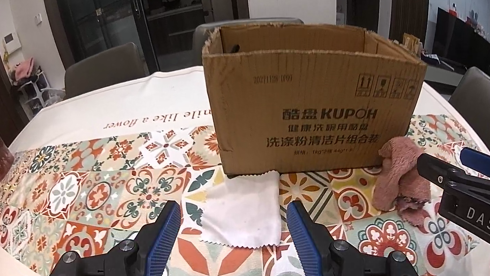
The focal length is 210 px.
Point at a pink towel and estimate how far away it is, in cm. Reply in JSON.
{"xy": [400, 185], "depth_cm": 18.6}
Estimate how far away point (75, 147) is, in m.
0.363
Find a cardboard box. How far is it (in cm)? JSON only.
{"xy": [303, 97], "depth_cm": 17.8}
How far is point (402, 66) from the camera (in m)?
0.140
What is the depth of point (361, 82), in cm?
16.0
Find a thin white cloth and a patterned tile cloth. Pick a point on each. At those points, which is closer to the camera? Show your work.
Thin white cloth: at (240, 216), depth ≈ 21.6 cm
Patterned tile cloth: at (82, 196), depth ≈ 26.2 cm
Compare the depths: 21.6 < 26.2
Closer: thin white cloth
